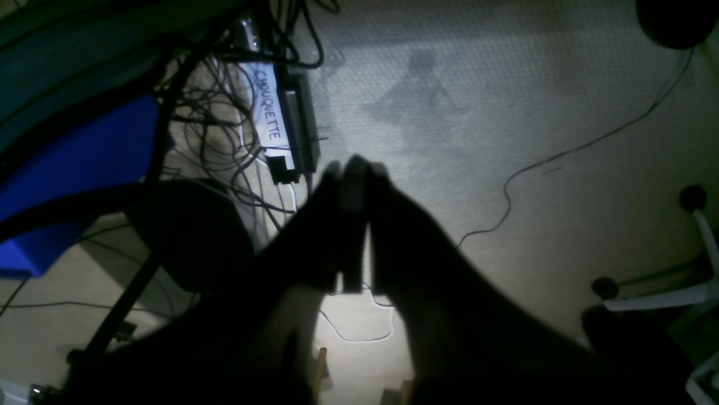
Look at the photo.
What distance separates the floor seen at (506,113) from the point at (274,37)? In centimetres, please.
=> ~50.6cm
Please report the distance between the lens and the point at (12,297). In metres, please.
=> The depth is 1.121m.
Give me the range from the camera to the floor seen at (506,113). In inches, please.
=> 26.9in.
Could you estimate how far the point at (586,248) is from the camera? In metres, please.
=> Depth: 0.943m.
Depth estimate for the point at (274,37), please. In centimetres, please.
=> 55.7cm, roughly.
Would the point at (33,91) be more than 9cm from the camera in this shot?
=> yes
